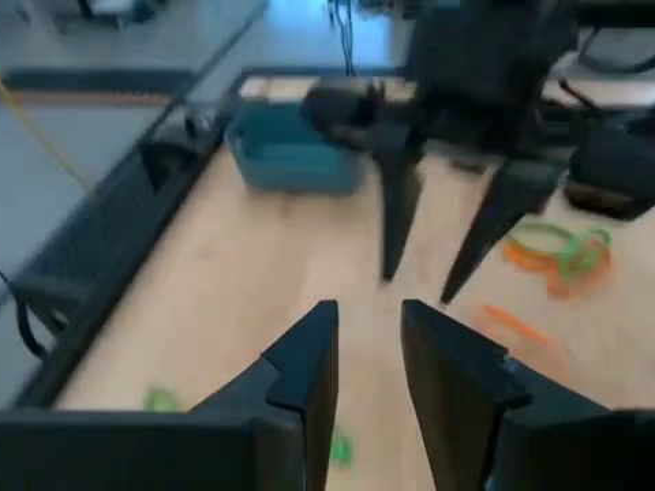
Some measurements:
[request] would 300 millimetres of forward travel leave the gripper short of the teal basket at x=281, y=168
[1] Yes [2] No
[reply] 1
[request] gripper to the teal basket: go left or go right?
[1] left [2] right
[reply] 1
